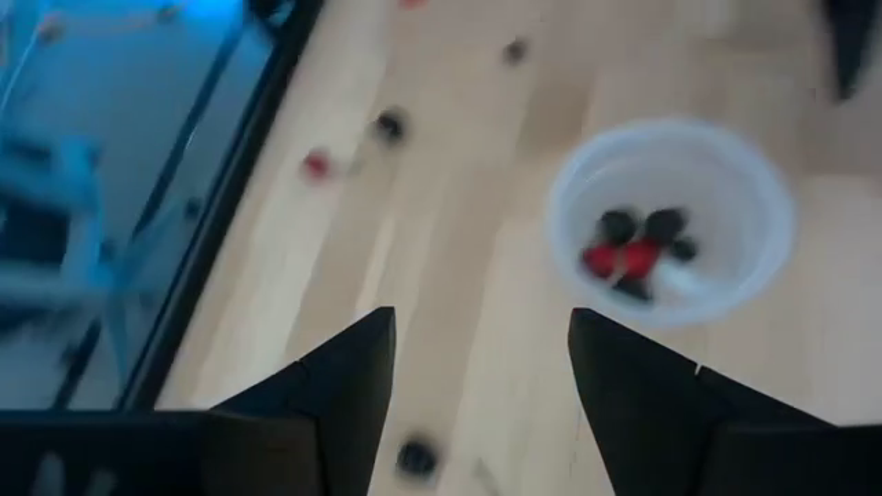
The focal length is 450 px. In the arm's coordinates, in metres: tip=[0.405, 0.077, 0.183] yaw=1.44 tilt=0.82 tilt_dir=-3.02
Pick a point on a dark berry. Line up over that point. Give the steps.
Dark berry: pixel (631, 287)
Spot straight below the gripper: (543, 408)
Error right in the image ~ 0.062 m
Error up in the image ~ 0.071 m
Image right, in the arm's axes = (cos(yaw), sin(yaw)) = (cos(1.44), sin(1.44)) = (0.130, 0.991)
Image up, in the arm's axes = (-sin(yaw), cos(yaw)) = (-0.991, 0.130)
Move = error right * image right + error up * image up = 0.062 * (0.130, 0.991) + 0.071 * (-0.991, 0.130) = (-0.062, 0.071) m
Target = tip + move = (0.405, 0.077) + (-0.062, 0.071) = (0.343, 0.148) m
Length of the move = sqrt((-0.062)**2 + 0.071**2) = 0.094 m
Lined up before the move (within 0.02 m)? 0.094 >= 0.02, so no
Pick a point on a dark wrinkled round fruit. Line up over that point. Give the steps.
Dark wrinkled round fruit: pixel (620, 221)
Spot straight below the gripper: (543, 408)
Error right in the image ~ 0.060 m
Error up in the image ~ 0.109 m
Image right, in the arm's axes = (cos(yaw), sin(yaw)) = (cos(1.44), sin(1.44)) = (0.130, 0.991)
Image up, in the arm's axes = (-sin(yaw), cos(yaw)) = (-0.991, 0.130)
Move = error right * image right + error up * image up = 0.060 * (0.130, 0.991) + 0.109 * (-0.991, 0.130) = (-0.100, 0.074) m
Target = tip + move = (0.405, 0.077) + (-0.100, 0.074) = (0.305, 0.151) m
Length of the move = sqrt((-0.100)**2 + 0.074**2) = 0.124 m
Lined up before the move (within 0.02 m)? 0.124 >= 0.02, so no
